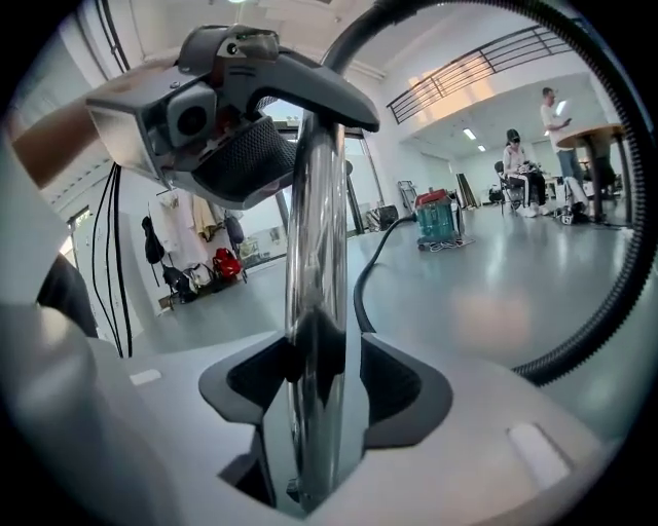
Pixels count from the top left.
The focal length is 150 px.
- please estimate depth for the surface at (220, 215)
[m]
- The surface at (220, 215) has a depth from the camera of 1.685 m.
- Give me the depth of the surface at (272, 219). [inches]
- Along the camera's viewing axis, the surface at (272, 219) is 107.2 in out.
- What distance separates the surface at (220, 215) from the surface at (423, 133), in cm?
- Taking depth into account, the surface at (220, 215) and the surface at (423, 133) are 530.4 cm apart.
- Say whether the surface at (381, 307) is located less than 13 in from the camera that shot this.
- No.
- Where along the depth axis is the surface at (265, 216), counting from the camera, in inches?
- In camera coordinates, the surface at (265, 216) has a depth of 105.0 in.
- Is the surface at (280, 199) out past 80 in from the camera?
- Yes.
